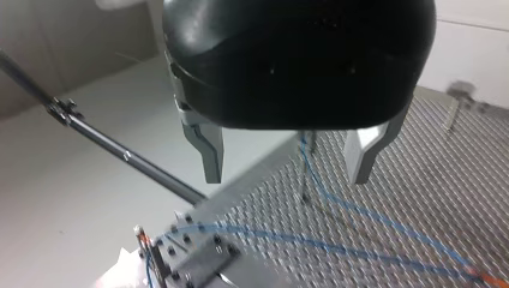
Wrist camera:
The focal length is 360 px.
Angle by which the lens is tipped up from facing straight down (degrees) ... 54 deg
